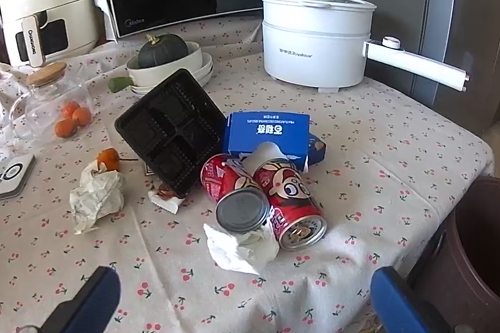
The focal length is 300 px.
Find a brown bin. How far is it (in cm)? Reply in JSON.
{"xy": [470, 286], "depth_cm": 26.3}
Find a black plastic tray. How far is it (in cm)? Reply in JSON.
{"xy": [174, 127], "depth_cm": 33.3}
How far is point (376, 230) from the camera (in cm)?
28.3
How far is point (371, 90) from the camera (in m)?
0.55
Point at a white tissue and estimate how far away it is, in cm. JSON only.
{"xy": [250, 251], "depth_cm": 26.4}
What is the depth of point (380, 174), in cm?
34.9
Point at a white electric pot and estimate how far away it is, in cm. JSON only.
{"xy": [317, 41], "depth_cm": 47.2}
